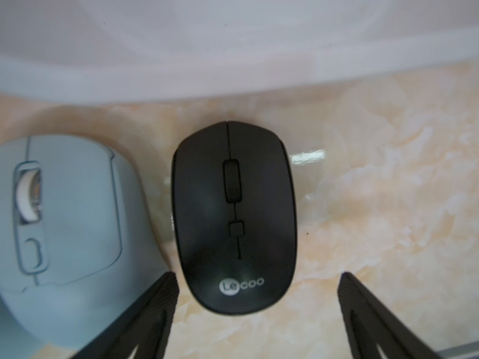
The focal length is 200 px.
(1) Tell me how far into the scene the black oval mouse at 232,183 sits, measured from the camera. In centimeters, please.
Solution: The black oval mouse at 232,183 lies at roughly 8.7cm from the camera.
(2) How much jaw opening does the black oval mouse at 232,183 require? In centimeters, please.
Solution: The breadth of the black oval mouse at 232,183 is about 5.5cm.
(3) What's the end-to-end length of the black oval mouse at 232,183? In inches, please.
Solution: The estimate for the length of the black oval mouse at 232,183 is 3.3in.
